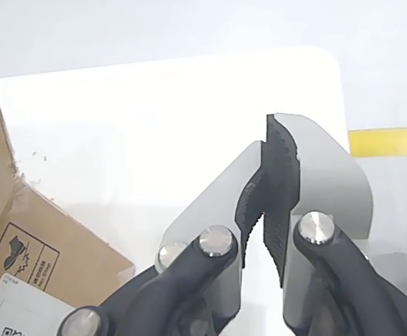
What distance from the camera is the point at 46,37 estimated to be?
1.885 metres

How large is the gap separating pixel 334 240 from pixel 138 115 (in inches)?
16.28

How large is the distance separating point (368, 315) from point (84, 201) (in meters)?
0.394

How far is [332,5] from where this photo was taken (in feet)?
4.755

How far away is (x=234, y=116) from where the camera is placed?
0.428 metres

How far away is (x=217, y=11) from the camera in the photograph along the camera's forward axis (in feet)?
5.355

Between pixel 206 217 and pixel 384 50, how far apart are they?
1.371 m

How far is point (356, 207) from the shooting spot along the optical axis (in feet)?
0.328

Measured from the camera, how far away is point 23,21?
2037 mm

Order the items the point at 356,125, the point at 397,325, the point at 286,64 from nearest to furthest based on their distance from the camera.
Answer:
the point at 397,325
the point at 286,64
the point at 356,125

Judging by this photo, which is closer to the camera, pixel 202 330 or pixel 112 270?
pixel 202 330

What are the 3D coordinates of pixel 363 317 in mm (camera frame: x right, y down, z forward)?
(30, 30, 69)

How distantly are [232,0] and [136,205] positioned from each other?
1496 mm

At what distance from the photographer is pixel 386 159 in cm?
98.8

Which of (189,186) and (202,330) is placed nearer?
(202,330)

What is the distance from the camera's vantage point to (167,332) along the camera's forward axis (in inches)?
2.87

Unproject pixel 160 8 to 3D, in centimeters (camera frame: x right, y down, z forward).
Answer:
(-22.4, -75.0, 177.0)
